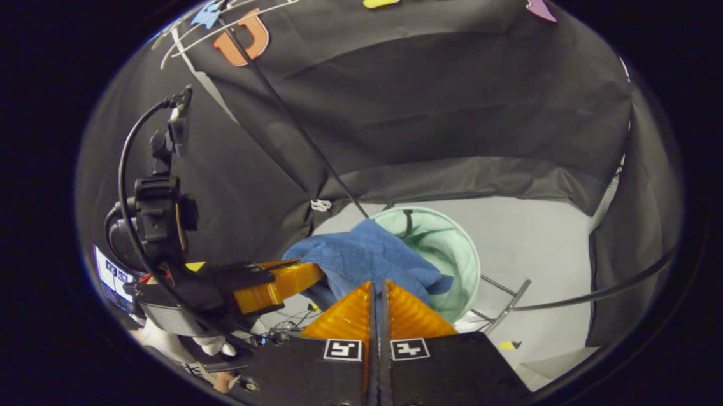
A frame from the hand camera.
What's the distance from my viewpoint to the surface at (x=253, y=76)? Round it.
56 cm
Which one is farther, camera-wise: the surface at (x=417, y=135) or the surface at (x=334, y=223)?
the surface at (x=334, y=223)
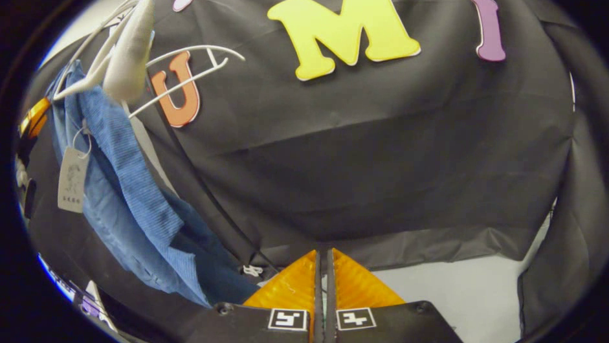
What's the distance from my viewpoint to the surface at (x=379, y=178)? Round it.
62 cm
Which one is farther, camera-wise: the surface at (x=321, y=167) or the surface at (x=441, y=66)?
the surface at (x=321, y=167)
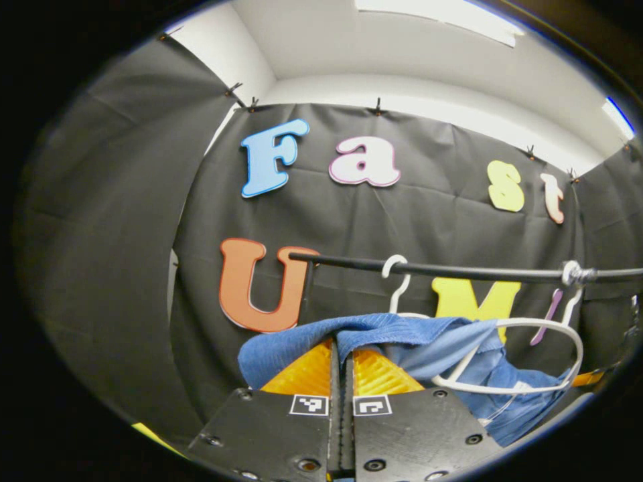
What's the distance from my viewpoint to the surface at (x=401, y=164)? Round it.
60 cm
Which one is farther, camera-wise: the surface at (x=351, y=266) or the surface at (x=256, y=197)?
the surface at (x=256, y=197)
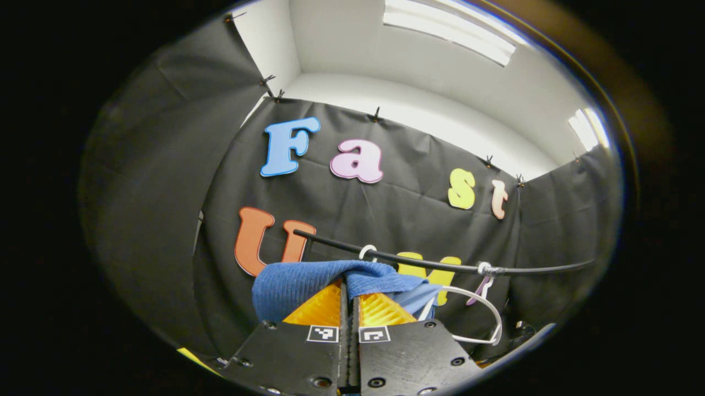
What's the distance from my viewpoint to the surface at (x=234, y=178)? Round it.
58 cm
Which one is farther, camera-wise: the surface at (x=424, y=103) or the surface at (x=222, y=165)?
the surface at (x=424, y=103)
